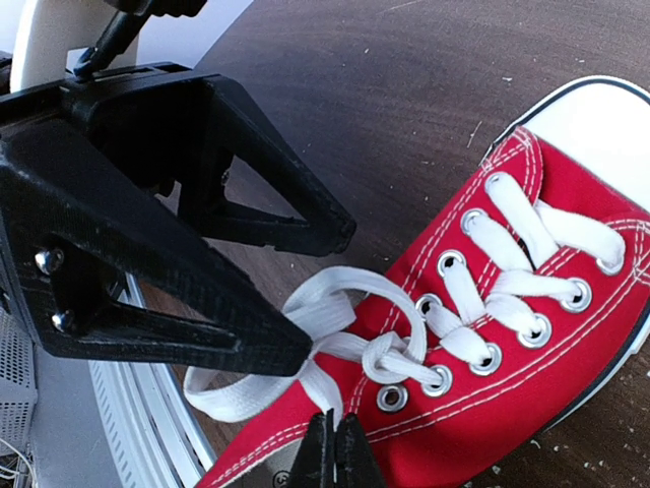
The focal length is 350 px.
1. Does aligning the hand with the red shoe @ (535, 315) involve moving right?
yes
2. Camera distance of the red shoe @ (535, 315) (inches)? A rough figure will do. Say it as you would aloud.
three inches
3. In this camera frame, is the red shoe @ (535, 315) above or below where the gripper is pointing, i.e. should it move up or down?
up
